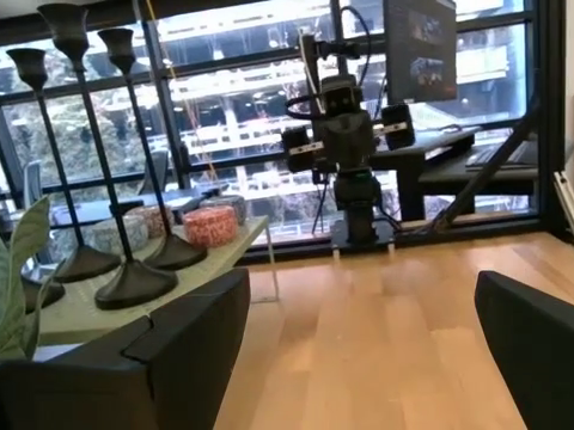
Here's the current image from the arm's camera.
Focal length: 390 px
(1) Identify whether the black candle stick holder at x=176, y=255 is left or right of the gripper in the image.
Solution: Left
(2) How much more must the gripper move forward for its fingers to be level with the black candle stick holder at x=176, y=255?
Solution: 0.272 meters
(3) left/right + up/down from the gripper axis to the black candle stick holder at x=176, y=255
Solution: Left by 0.168 meters, down by 0.119 meters
